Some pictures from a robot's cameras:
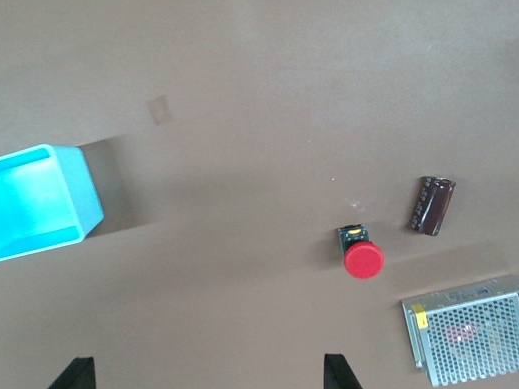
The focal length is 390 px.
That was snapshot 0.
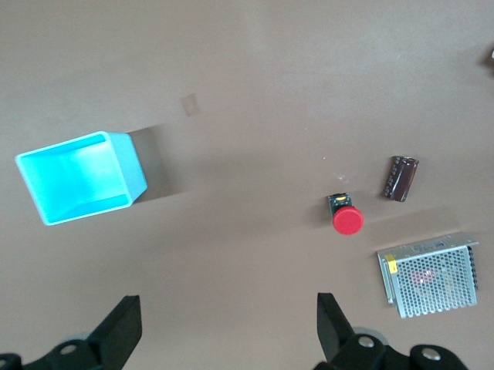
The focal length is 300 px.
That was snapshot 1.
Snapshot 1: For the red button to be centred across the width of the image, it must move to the left.
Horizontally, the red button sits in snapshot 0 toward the right.
